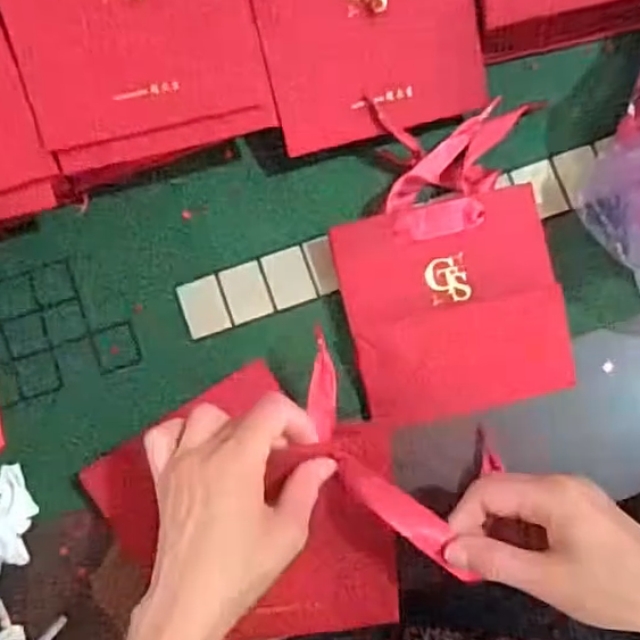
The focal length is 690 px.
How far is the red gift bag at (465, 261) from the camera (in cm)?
46.7
